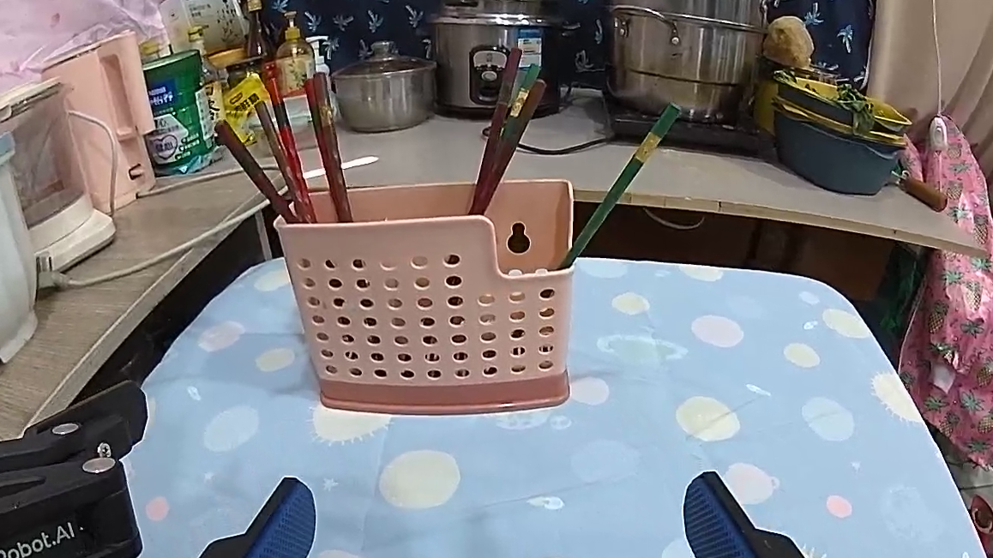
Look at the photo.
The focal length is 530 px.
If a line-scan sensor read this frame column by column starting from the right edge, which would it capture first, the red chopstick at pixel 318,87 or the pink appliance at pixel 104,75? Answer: The red chopstick
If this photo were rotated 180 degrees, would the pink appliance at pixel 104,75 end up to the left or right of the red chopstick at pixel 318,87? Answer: Right
